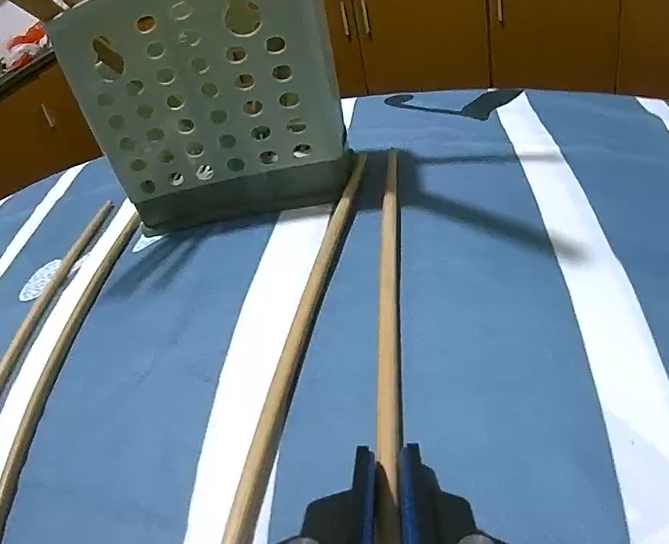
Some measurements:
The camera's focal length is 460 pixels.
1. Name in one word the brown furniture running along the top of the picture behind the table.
Cabinets
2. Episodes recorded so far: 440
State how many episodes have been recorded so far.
So far, 440 episodes have been recorded.
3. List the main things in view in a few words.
Wooden sticks, perforated holder, striped cloth, brown cabinets, gripper
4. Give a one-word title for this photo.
Chopsticks
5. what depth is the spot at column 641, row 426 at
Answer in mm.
116 millimetres
